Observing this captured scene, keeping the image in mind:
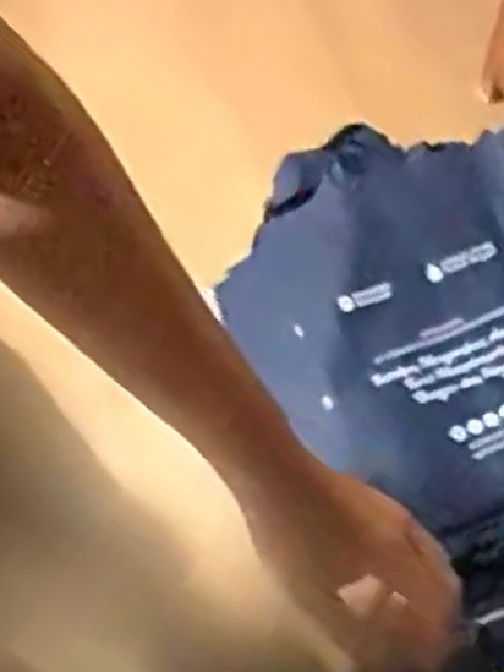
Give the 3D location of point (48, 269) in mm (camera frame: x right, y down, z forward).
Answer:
(-103, -32, 511)

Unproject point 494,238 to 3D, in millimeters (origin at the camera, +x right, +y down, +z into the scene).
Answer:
(265, -104, 1052)

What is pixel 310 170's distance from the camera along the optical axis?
114.5 centimetres

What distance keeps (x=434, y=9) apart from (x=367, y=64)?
0.661 feet

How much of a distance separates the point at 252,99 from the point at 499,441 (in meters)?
1.505

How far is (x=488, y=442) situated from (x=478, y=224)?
247 mm

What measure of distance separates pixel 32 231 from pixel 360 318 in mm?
579

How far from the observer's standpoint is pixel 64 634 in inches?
24.97

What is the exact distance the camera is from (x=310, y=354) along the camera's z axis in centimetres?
103.2

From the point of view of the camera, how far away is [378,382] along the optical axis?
39.81 inches

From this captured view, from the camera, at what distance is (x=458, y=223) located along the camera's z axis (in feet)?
3.498

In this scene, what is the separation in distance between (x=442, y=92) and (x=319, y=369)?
105.8 centimetres

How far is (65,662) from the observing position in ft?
2.052

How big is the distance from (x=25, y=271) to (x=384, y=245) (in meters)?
0.616

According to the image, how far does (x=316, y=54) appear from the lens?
7.216ft

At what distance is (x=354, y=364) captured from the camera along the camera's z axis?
1018 mm

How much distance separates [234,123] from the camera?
2338 mm

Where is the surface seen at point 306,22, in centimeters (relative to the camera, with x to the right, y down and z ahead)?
(12.4, -66.6, 221.0)
